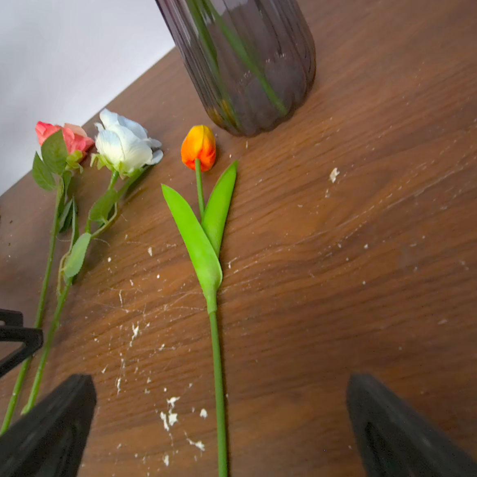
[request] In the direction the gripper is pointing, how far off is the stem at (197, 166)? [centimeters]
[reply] 19.5cm
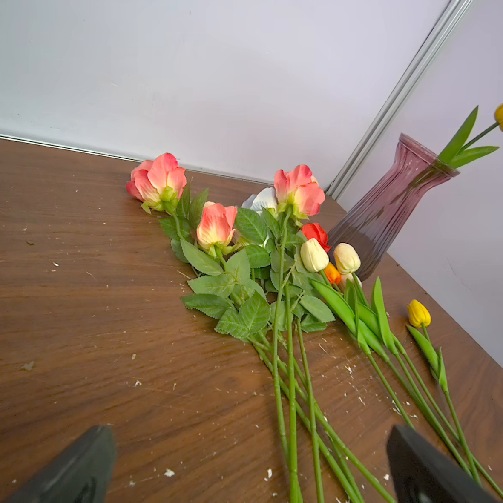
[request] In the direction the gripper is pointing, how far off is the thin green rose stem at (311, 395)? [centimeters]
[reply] 14.0cm
